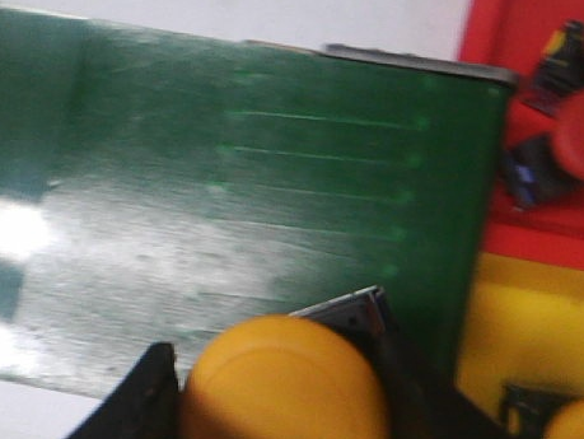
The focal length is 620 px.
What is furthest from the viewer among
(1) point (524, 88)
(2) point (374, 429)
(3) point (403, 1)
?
(3) point (403, 1)

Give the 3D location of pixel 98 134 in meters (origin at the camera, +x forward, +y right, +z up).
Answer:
(0.252, -0.078, 0.035)

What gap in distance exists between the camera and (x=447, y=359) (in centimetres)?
23.7

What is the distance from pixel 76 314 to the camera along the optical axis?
244 mm

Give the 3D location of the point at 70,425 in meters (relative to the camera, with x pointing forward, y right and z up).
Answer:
(0.308, -0.109, -0.102)

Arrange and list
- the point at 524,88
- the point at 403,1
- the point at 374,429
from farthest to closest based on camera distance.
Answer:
the point at 403,1
the point at 524,88
the point at 374,429

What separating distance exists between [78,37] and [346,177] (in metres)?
0.124

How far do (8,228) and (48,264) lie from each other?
2.2 cm

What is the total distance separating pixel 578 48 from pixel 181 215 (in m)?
0.178

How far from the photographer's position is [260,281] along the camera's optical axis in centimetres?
24.3

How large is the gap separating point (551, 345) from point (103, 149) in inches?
8.75

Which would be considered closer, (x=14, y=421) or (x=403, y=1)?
(x=14, y=421)

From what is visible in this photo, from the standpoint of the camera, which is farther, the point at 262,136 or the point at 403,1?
the point at 403,1

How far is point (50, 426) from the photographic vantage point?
308mm

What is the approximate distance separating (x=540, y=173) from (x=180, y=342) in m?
0.166

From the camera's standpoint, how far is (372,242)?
243 mm

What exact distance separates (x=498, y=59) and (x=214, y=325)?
0.641ft

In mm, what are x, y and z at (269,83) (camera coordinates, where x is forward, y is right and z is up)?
(251, -9, 55)

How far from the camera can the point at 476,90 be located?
248mm

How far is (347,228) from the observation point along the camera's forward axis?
24.4 cm

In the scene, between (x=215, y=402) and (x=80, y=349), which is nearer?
(x=215, y=402)

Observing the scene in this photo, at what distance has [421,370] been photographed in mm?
98

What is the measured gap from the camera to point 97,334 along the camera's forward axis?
9.55 inches
